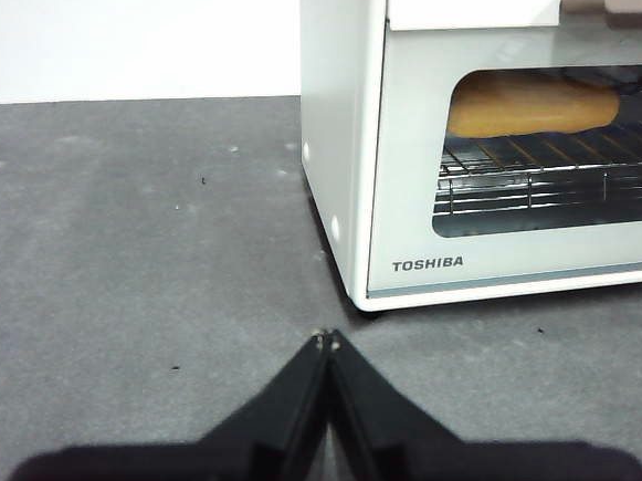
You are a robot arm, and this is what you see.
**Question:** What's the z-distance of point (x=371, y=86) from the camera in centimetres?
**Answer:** 21.8 centimetres.

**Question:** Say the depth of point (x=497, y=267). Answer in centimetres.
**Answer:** 28.6 centimetres.

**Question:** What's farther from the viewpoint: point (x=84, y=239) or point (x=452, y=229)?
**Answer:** Point (x=84, y=239).

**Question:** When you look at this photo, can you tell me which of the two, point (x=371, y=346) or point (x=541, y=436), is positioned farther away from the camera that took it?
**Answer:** Point (x=371, y=346).

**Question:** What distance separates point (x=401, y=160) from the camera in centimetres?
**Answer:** 23.9 centimetres.

